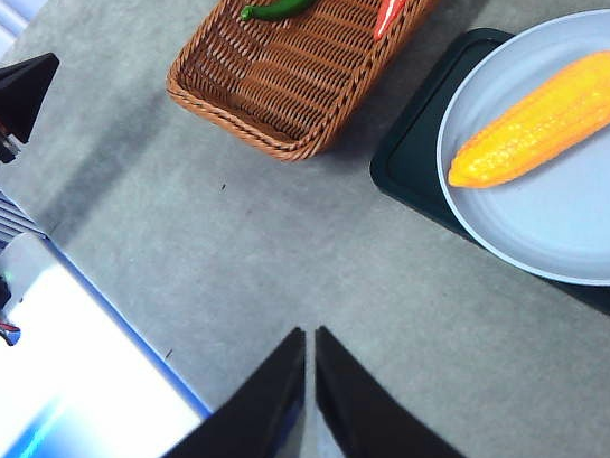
Q: Need depth of the spot at pixel column 368, row 364 from the camera.
A: I'd estimate 0.364 m.
Q: Not the pixel distance, the real one: how far is the wicker basket at pixel column 278, row 77 from the light-blue plate at pixel column 590, row 234?
A: Somewhere around 0.303 m.
Q: The wicker basket at pixel column 278, row 77 is how far from the camera?
A: Approximately 0.486 m.
Q: Find the distance between the spot at pixel column 401, row 383 and the camera.
A: Its depth is about 0.351 m.
